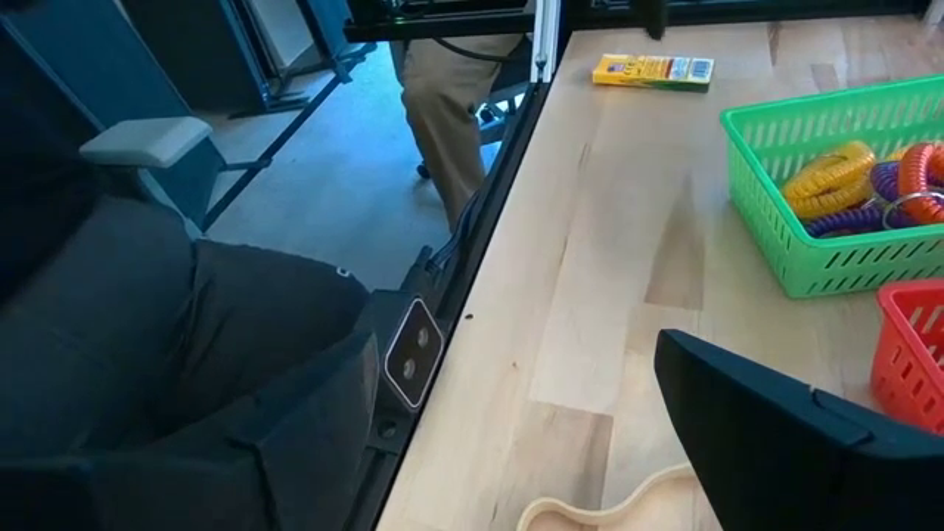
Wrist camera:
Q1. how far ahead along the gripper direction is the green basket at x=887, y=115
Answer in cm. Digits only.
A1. 19.2

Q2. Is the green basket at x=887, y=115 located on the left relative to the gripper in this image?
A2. No

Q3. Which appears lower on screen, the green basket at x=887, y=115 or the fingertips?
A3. The fingertips

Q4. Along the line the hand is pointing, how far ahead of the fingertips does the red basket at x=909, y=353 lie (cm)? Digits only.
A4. 5.5

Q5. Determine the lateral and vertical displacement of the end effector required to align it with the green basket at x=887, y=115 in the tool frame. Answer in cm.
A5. 22.5 right, 4.0 up

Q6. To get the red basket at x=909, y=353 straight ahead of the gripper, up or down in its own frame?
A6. down

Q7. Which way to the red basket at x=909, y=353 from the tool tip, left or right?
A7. right

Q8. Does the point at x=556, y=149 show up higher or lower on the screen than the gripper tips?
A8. Higher

